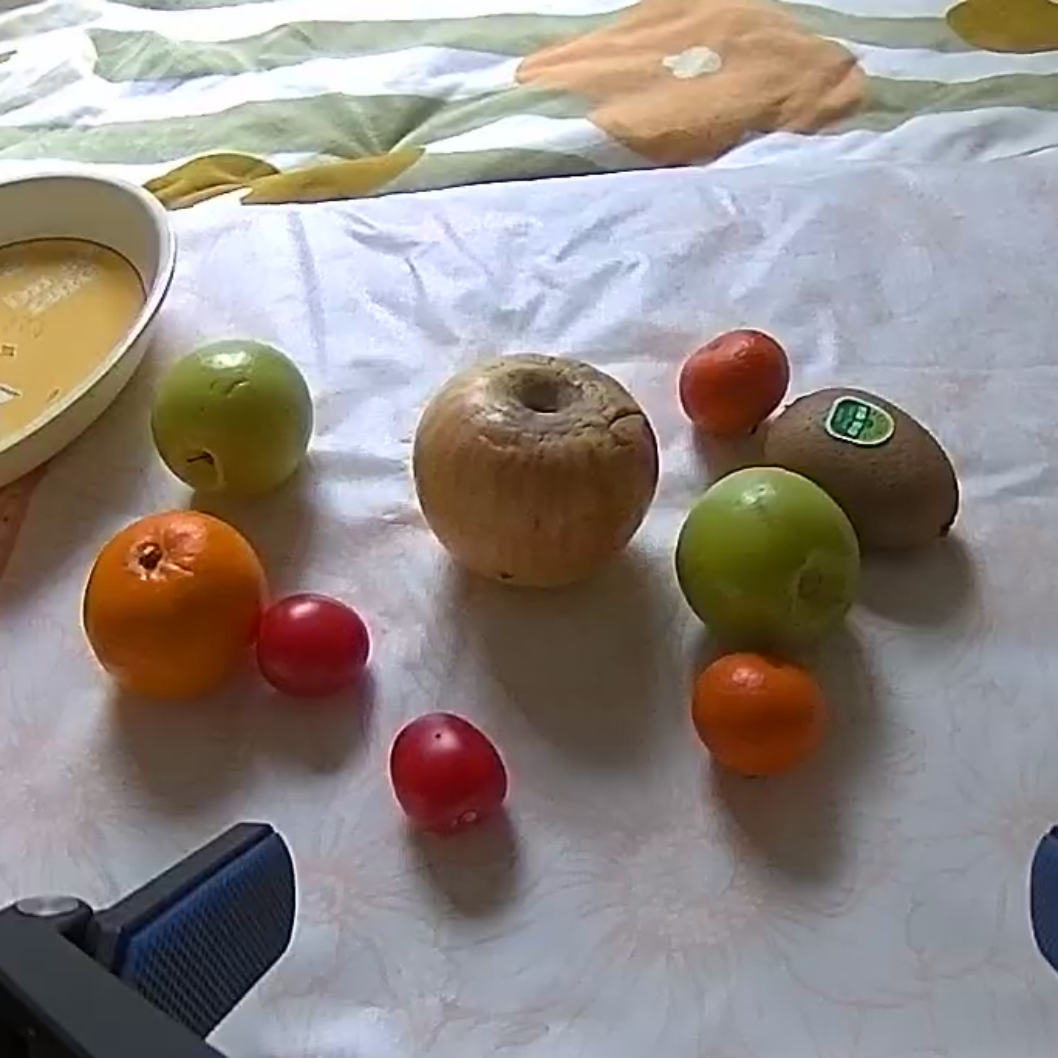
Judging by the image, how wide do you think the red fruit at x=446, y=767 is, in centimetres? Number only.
3.0
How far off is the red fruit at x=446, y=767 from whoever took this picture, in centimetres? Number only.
30.1
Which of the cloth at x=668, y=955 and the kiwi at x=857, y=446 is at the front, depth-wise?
cloth
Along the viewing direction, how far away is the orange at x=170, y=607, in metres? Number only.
0.313
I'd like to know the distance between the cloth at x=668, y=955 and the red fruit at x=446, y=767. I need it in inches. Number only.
3.0
